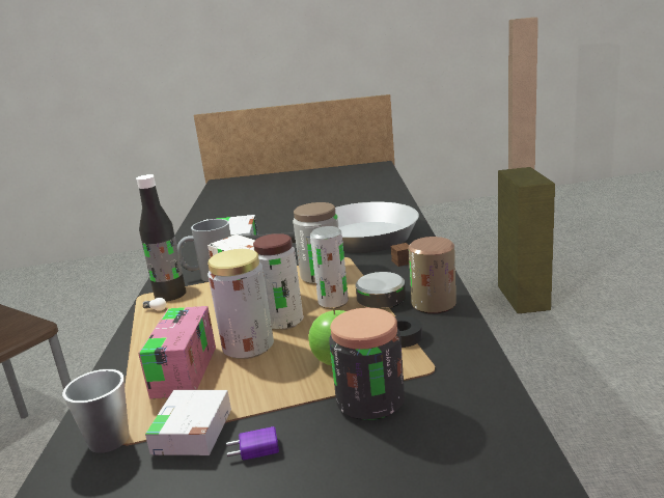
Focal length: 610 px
Could you check which is nearer to the camera, the charger seen at 255,443 or the can seen at 329,267?
a: the charger
b: the can

a

Could you check which is nearer to the camera, the spot at pixel 614,487 or the cup seen at 100,412?
a: the spot at pixel 614,487
b: the cup seen at 100,412

b

Could you check which is nearer to the camera, the spot at pixel 193,228 or the spot at pixel 481,431?
a: the spot at pixel 481,431
b: the spot at pixel 193,228

a

